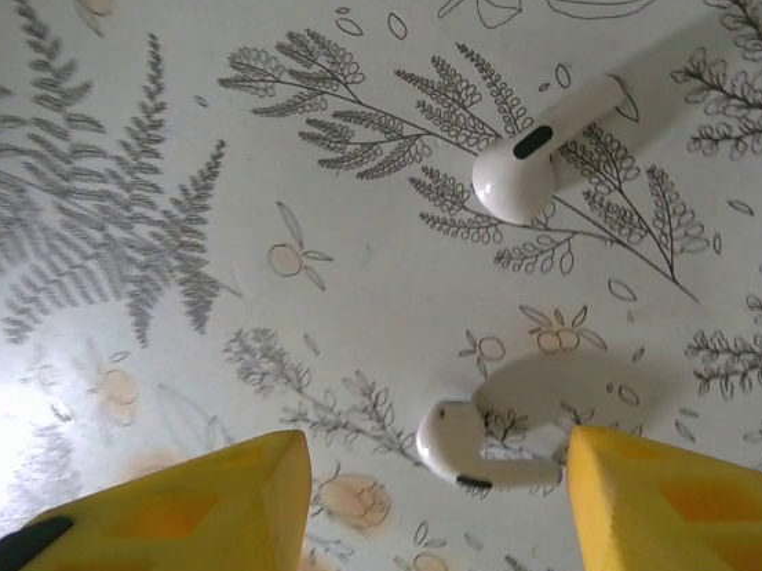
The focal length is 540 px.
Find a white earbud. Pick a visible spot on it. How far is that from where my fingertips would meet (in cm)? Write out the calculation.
Where the fingertips would meet: pixel (439, 454), depth ~ 9.3 cm
White earbud: pixel (451, 432), depth ~ 11.8 cm
Forward = object depth - fingertip depth = 11.8 - 9.3 = 2.5 cm
Right of the fingertips ~ 0.3 cm
Down from the fingertips ~ 0.4 cm
Distance = sqrt(forward**2 + right**2 + down**2) = sqrt(2.5**2 + 0.3**2 + 0.4**2) = 2.5 cm
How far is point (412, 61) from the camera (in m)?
0.110
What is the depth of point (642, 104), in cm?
10.2
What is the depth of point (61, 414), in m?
0.157
